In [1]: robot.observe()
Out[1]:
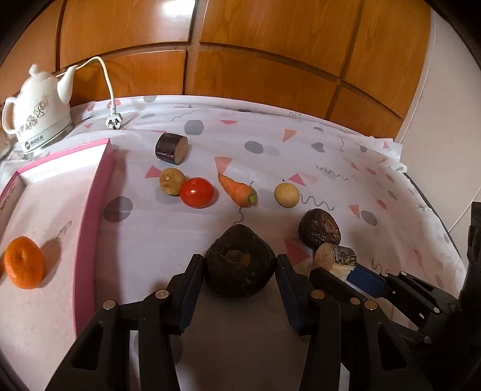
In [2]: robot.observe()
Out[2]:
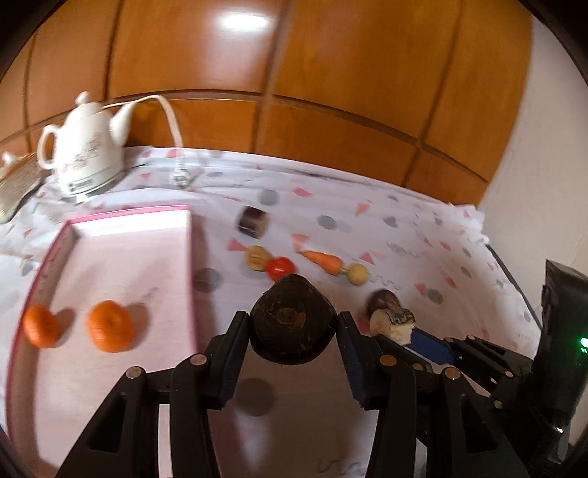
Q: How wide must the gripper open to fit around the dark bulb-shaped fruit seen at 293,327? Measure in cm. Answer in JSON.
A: {"answer_cm": 4.2}
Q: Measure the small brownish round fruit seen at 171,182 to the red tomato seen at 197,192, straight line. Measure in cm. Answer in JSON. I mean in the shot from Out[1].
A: {"answer_cm": 2.7}
